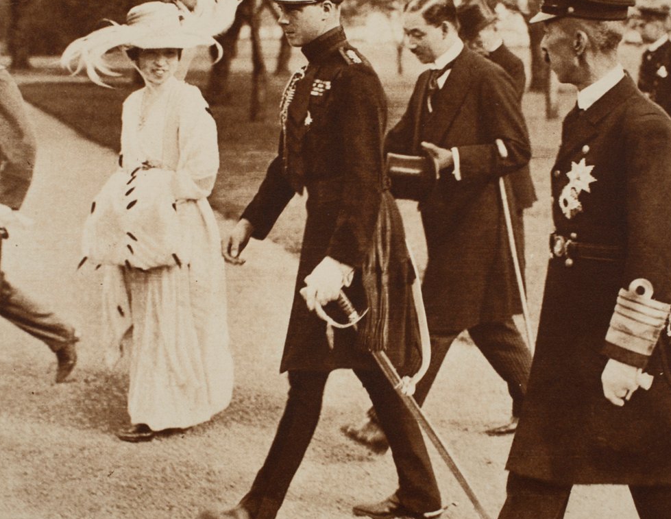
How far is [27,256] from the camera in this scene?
14.6ft

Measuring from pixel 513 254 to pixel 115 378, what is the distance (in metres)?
1.84

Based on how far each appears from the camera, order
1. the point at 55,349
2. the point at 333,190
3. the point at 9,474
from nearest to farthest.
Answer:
the point at 333,190 → the point at 9,474 → the point at 55,349

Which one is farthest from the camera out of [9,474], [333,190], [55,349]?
[55,349]

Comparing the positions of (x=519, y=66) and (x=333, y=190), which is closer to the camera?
(x=333, y=190)

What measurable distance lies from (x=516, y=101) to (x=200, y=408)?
1737 millimetres

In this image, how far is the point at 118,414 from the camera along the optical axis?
14.3 ft

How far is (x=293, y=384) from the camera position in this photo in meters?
3.44

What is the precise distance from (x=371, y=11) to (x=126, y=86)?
3.31 ft

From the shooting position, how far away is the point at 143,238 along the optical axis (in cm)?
401

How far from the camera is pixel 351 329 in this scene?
3.38 m

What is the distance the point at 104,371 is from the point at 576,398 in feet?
8.37

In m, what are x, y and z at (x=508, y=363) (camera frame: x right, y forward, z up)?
(0.66, 4.04, -0.40)

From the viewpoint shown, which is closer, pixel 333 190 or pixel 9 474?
pixel 333 190

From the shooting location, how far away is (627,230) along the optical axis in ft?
8.57

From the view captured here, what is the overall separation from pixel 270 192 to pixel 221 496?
1105 millimetres

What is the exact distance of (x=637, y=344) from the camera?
2.55m

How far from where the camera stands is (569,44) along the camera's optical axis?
2.68 m

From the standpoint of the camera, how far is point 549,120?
3.64 m

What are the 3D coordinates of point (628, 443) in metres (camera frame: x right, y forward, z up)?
(0.75, 2.70, -0.47)

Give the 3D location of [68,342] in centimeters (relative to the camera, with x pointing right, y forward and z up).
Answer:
(-117, 458, -37)

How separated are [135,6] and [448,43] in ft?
3.84

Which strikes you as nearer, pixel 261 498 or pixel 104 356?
pixel 261 498
